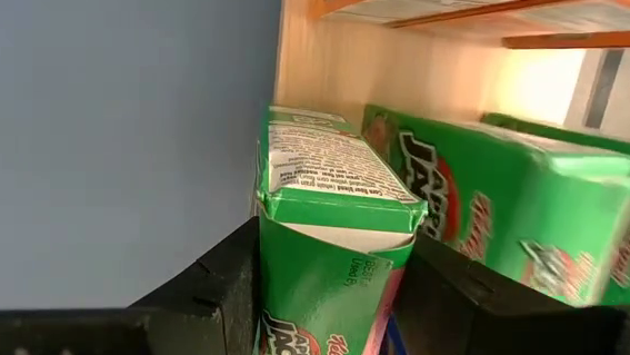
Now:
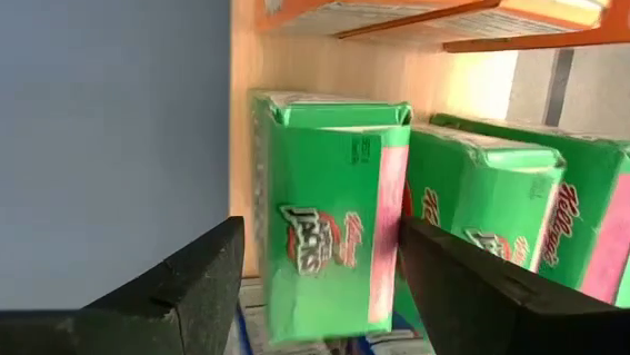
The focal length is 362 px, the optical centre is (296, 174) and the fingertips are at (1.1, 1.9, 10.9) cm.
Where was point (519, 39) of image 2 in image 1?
[602, 35]
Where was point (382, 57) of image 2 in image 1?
[437, 50]
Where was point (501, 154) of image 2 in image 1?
[569, 158]
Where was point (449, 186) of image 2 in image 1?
[505, 191]
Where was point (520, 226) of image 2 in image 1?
[585, 240]
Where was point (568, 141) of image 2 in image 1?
out of view
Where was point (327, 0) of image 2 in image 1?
out of view
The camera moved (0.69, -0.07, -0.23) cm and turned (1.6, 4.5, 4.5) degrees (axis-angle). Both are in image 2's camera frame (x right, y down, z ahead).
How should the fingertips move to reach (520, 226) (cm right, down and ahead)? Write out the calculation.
Match in image 1: (585, 240)
Lens distortion: small
Corrected for the turn = (585, 240) rotated by (-1.6, -4.5, -4.5) degrees = (547, 226)
Disparity in x = 547 - 520 = 27 px
Pixels from centre = 547 - 296 = 251 px
Depth = (focal length * move right - pixels from centre * move ahead) / disparity = (362 * 0.69 - 251 * (-0.23)) / 27 = (249.78 - (-57.73)) / 27 = 307.51 / 27 = 11.4 cm
Right of the camera = (x - centre x) * depth / focal length = (520 - 296) * 11.4 / 362 = 7.1 cm
Down from the camera = (y - centre y) * depth / focal length = (226 - 174) * 11.4 / 362 = 1.6 cm
Offset = (right, down, depth) - fingertips = (7.1, 1.6, 11.4) - (1.1, 1.9, 10.9) = (6.0, -0.3, 0.5) cm
Between the fingers? no
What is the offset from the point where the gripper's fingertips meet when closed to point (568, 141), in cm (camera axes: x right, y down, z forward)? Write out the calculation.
Match in image 1: out of view, so can't triangulate
Estimated depth ~ 15.0 cm
Right of the camera = (x - centre x) * depth / focal length = (568 - 296) * 15.0 / 362 = 11.3 cm
Down from the camera = (y - centre y) * depth / focal length = (141 - 174) * 15.0 / 362 = -1.4 cm
Offset = (right, down, depth) - fingertips = (11.3, -1.4, 15.0) - (1.1, 1.9, 10.9) = (10.2, -3.3, 4.1) cm
Between the fingers? no
